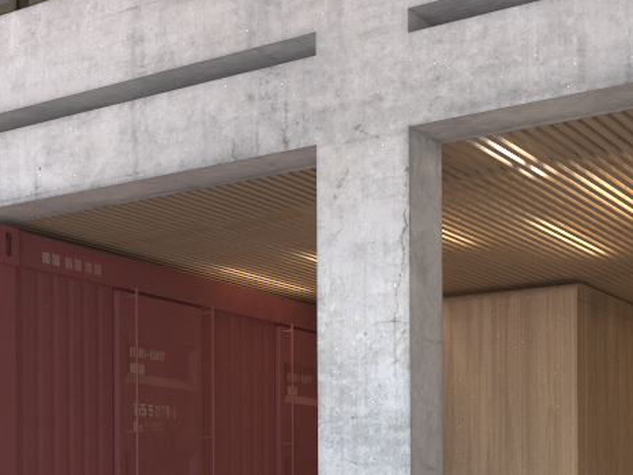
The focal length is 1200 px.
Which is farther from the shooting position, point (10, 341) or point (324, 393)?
point (10, 341)

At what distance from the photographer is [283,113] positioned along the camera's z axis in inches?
250

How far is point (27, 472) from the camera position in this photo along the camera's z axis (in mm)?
7480

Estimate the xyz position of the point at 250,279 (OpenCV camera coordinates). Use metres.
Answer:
(-0.52, 0.33, 9.59)

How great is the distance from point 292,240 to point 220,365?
1.44 meters

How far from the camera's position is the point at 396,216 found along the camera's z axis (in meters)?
5.85

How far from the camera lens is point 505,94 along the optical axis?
18.5 ft

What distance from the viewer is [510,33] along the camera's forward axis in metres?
5.68

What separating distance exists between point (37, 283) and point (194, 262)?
148cm

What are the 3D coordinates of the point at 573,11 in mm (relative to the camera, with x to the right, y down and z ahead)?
(1126, -960, 5528)

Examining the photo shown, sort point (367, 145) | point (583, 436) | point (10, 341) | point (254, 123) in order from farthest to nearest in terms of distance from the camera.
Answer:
point (583, 436)
point (10, 341)
point (254, 123)
point (367, 145)

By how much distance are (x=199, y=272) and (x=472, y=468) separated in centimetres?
270

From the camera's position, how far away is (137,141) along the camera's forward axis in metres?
6.88

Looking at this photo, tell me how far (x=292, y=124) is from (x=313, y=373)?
4.30m

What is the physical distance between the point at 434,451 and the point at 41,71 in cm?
334

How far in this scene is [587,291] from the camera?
966 centimetres

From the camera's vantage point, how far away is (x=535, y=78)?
5.57m

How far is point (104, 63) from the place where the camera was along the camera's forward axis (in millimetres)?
7116

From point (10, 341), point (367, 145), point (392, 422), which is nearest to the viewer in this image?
point (392, 422)

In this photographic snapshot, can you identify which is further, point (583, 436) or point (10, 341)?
point (583, 436)

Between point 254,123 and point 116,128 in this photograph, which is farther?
point 116,128

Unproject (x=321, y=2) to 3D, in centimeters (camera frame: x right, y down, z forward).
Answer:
(3, -113, 633)

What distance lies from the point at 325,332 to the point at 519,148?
1.39 m
